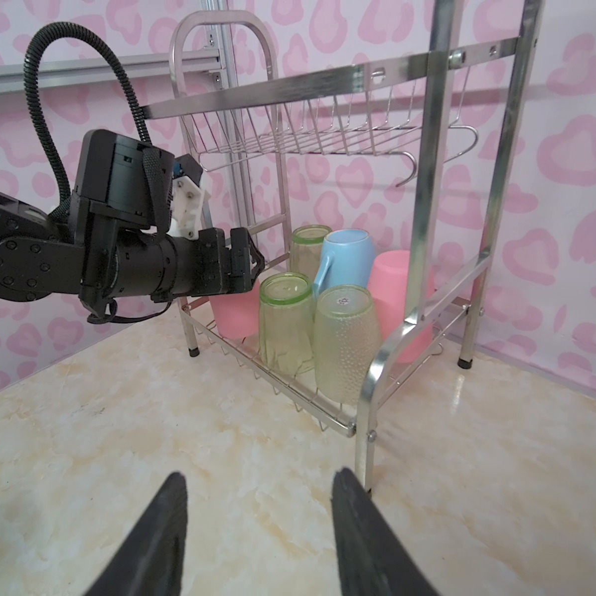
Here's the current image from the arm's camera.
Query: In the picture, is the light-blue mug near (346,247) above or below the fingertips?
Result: above
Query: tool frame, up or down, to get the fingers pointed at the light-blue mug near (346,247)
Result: down
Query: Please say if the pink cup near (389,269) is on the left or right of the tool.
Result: right
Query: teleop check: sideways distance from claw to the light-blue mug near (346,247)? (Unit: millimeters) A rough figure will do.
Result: 117 mm to the right
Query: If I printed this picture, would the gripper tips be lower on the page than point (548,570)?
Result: no
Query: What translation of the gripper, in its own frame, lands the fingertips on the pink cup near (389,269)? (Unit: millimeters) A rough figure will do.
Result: 145 mm to the right; 45 mm down; 265 mm forward
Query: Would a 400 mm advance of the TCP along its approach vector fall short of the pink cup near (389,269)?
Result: no
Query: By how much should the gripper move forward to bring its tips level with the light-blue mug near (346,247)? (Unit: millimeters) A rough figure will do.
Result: about 336 mm
